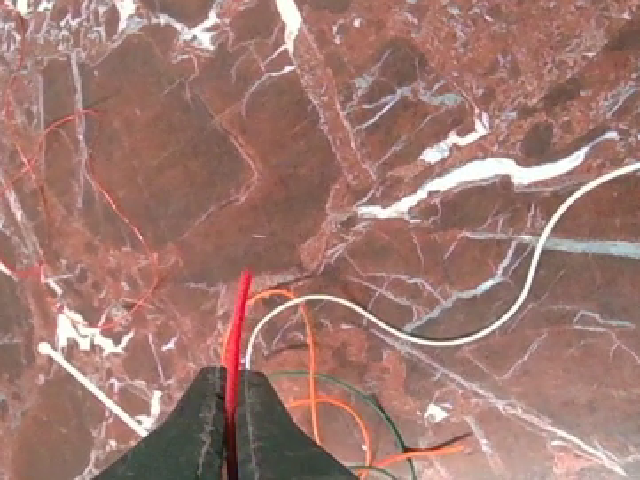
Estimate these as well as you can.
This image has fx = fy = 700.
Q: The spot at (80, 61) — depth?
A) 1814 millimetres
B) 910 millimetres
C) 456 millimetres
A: C)
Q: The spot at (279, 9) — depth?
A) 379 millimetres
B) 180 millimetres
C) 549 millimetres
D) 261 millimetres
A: A)
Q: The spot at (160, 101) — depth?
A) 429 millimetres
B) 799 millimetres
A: A)
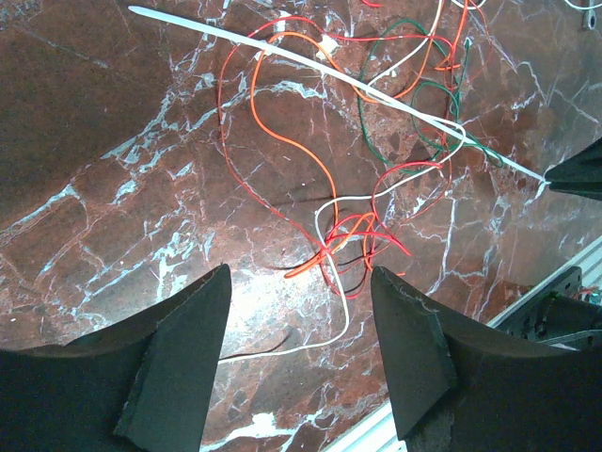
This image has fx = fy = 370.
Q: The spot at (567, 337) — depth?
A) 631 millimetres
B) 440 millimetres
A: B)
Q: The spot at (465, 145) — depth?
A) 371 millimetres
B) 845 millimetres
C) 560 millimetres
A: A)
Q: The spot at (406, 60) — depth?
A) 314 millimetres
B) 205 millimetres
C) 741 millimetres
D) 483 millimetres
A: A)
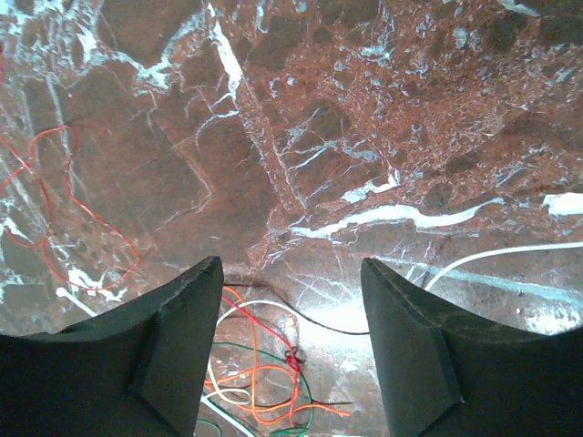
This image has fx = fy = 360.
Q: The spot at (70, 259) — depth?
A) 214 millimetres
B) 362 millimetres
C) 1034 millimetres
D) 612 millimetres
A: B)
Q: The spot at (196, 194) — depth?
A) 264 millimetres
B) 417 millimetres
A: A)
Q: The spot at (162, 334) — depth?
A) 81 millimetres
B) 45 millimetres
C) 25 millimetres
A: A)
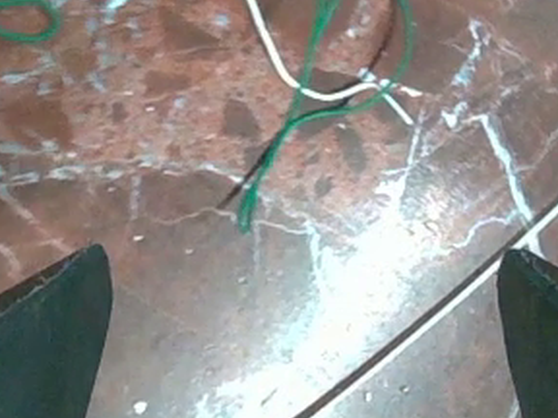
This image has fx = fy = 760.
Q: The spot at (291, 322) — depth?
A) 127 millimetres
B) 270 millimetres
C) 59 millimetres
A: B)
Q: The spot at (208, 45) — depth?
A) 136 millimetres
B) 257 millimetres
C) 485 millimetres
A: B)
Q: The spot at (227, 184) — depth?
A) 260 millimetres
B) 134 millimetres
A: A)
